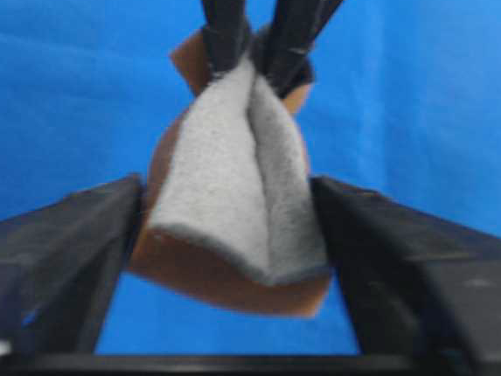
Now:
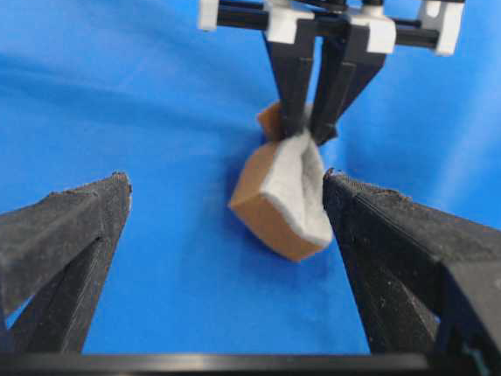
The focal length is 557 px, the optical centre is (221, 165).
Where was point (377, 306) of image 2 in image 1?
on the gripper
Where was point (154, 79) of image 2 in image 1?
[157, 39]
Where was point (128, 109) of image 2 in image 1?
[124, 83]
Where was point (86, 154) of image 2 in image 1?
[69, 146]
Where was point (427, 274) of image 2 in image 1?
on the gripper
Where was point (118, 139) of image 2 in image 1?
[110, 125]
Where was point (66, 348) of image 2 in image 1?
on the gripper
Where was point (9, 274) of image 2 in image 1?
on the gripper
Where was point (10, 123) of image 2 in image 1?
out of view
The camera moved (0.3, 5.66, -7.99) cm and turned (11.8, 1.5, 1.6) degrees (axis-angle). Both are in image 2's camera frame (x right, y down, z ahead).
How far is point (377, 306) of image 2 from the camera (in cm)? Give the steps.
In image 1: it moves with the camera, so can't triangulate
Depth by eye ≈ 12.9 cm
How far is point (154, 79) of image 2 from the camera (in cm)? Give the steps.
In image 1: (157, 39)
Lens distortion: small
Corrected for the turn = (157, 39) rotated by (-11.8, -1.5, -1.6) degrees = (142, 158)
Parallax in y = 158 − 79 = 79 px
Pixels from centre = 158 − 165 = -7 px
Depth = (focal length × move down − pixels from centre × move ahead) / parallax = (557 × 5.66 − (-7) × (-7.99)) / 79 = (3152.62 − 55.93) / 79 = 3096.69 / 79 = 39.2 cm
